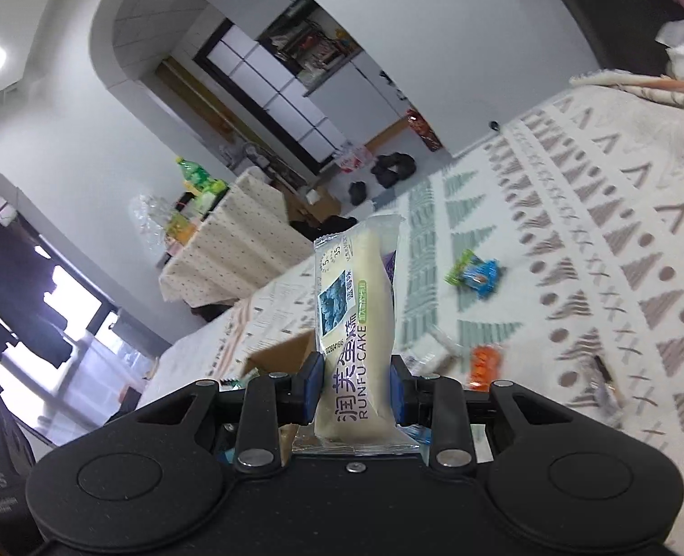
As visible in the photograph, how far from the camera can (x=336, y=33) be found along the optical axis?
7.986ft

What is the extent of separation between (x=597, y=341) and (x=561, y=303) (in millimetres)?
60

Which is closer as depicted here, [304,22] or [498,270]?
[498,270]

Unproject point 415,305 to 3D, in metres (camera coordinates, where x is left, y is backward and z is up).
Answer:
(-0.096, -0.434, -0.036)

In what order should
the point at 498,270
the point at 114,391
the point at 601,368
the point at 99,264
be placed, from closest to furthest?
the point at 601,368, the point at 498,270, the point at 99,264, the point at 114,391

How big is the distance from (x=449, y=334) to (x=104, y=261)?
1902 mm

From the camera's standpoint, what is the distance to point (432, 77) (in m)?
1.26

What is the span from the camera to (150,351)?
7.534ft

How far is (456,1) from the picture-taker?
3.189 feet

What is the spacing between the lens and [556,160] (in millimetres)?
378

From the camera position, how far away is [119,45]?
1.71 metres

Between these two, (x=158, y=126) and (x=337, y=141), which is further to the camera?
(x=337, y=141)

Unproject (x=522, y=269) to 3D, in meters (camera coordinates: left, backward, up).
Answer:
(-0.197, -0.332, 0.010)

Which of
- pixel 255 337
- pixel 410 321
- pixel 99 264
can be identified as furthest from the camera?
pixel 99 264

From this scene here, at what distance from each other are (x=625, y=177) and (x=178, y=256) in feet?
3.74

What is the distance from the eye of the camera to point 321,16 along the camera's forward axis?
7.671 ft

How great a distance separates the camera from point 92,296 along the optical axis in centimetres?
250.7

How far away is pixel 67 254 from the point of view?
4.938 feet

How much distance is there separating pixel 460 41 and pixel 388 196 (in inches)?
38.57

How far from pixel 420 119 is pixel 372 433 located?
1913 millimetres

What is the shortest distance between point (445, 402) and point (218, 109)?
368.9 cm

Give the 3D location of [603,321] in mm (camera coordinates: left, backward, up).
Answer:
(-221, -222, -37)

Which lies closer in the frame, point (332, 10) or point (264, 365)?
point (264, 365)
